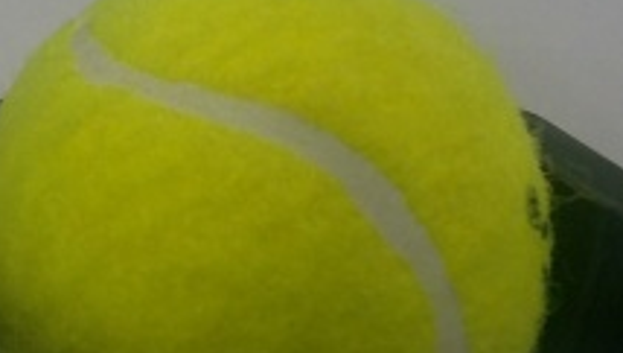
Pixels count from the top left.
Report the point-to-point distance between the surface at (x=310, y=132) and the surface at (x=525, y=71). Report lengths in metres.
0.149 m
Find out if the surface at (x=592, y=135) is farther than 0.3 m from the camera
No
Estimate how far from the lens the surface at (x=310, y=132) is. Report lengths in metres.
0.058 m
